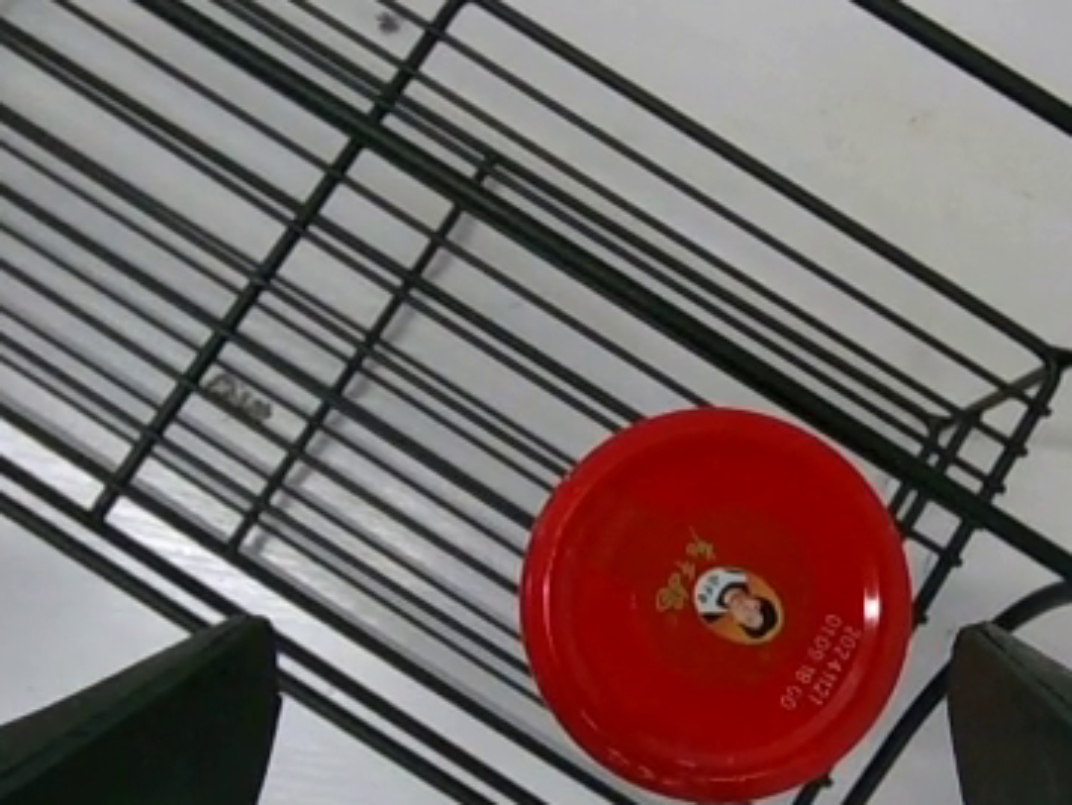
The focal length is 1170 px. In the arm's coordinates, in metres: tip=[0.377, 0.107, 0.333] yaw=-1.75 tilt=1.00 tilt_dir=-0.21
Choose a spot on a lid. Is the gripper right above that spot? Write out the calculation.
Lid: pixel (717, 604)
Spot straight below the gripper: (608, 645)
Gap right in the picture ~ 0.018 m
Gap up in the picture ~ 0.007 m
Picture right, in the arm's axes = (cos(yaw), sin(yaw)) = (cos(-1.75), sin(-1.75)) = (-0.178, -0.984)
Picture up, in the arm's axes = (-sin(yaw), cos(yaw)) = (0.984, -0.178)
Move = gap right * picture right + gap up * picture up = 0.018 * (-0.178, -0.984) + 0.007 * (0.984, -0.178) = (0.004, -0.019) m
Target = tip + move = (0.377, 0.107) + (0.004, -0.019) = (0.381, 0.088) m
Distance to move = sqrt(0.004**2 + (-0.019)**2) = 0.019 m
Lined up (within 0.02 m)? 0.019 < 0.02, so yes
